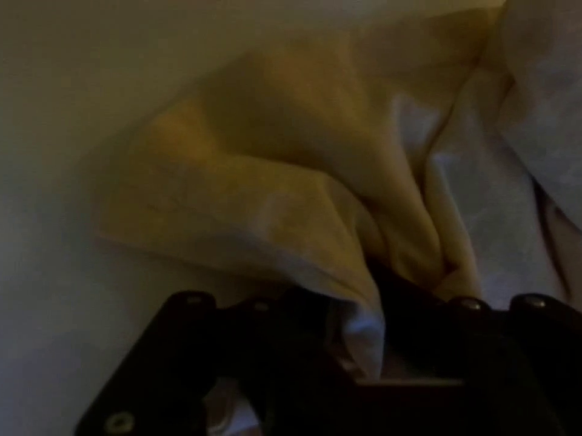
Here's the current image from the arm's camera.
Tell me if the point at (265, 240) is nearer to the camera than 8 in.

yes

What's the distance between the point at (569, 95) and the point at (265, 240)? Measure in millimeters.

That's roughly 112 mm.

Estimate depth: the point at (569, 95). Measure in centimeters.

Maybe 15.3 cm.

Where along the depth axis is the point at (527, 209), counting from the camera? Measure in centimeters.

Roughly 16.4 cm from the viewpoint.

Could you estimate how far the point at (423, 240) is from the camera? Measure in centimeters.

Somewhere near 15.1 cm.

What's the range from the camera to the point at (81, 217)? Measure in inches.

I'd say 5.5 in.

